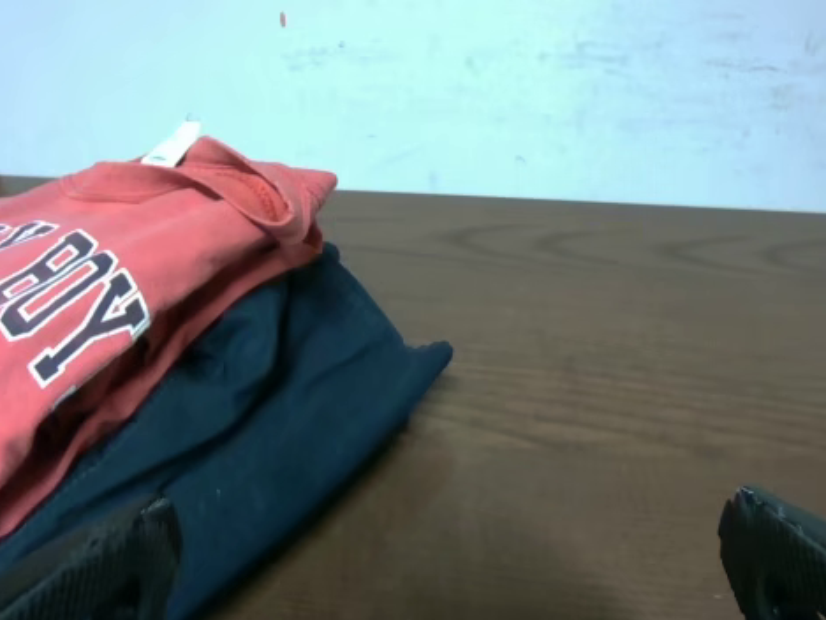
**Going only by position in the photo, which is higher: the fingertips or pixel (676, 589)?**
the fingertips

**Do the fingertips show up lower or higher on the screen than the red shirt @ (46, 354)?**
lower

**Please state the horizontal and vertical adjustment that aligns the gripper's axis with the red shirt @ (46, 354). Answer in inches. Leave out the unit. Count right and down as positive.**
(-5.6, 1.0)

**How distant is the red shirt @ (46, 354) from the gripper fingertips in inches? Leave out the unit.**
6.9

